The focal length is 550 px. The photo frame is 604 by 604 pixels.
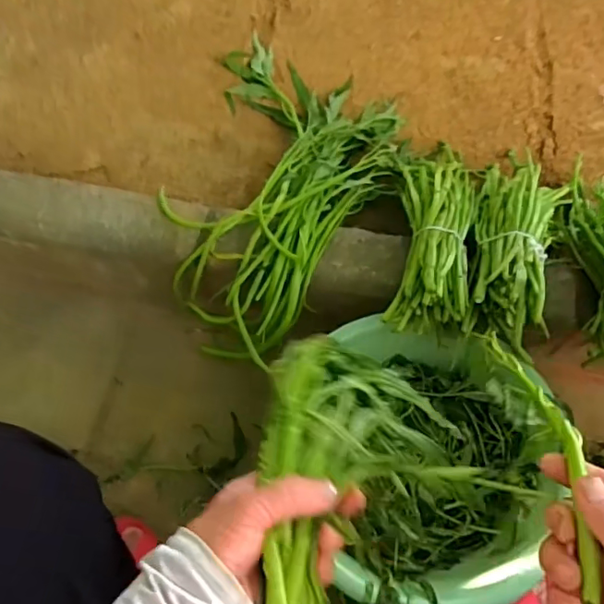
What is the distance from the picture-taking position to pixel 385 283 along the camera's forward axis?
72.1 cm

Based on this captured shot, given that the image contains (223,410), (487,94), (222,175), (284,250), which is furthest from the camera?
(487,94)

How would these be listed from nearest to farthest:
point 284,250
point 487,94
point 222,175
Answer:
point 284,250
point 222,175
point 487,94

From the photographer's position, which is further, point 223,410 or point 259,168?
point 259,168

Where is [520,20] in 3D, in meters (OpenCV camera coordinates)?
(0.414, -0.533, 1.039)

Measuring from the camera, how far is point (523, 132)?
0.921 meters

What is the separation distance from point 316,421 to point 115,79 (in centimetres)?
81.9

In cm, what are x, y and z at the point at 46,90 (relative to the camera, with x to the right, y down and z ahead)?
(-43.7, -36.1, 93.8)

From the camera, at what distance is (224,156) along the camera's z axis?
0.885 metres

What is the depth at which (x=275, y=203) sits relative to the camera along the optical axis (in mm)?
734

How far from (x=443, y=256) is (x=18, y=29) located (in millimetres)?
900

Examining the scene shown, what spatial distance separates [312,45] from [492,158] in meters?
0.392

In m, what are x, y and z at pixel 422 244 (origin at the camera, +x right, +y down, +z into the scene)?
(0.147, -0.070, 0.668)

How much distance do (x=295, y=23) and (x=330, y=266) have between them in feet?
1.872

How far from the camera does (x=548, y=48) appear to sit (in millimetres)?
1009

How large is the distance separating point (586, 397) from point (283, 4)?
0.882 metres

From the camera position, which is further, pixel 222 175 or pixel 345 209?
pixel 222 175

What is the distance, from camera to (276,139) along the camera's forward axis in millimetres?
905

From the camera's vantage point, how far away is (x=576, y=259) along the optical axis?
741mm

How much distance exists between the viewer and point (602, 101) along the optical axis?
93.7cm

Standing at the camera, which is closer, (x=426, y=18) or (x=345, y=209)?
(x=345, y=209)

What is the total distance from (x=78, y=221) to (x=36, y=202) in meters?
0.075

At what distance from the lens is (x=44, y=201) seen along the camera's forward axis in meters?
0.764
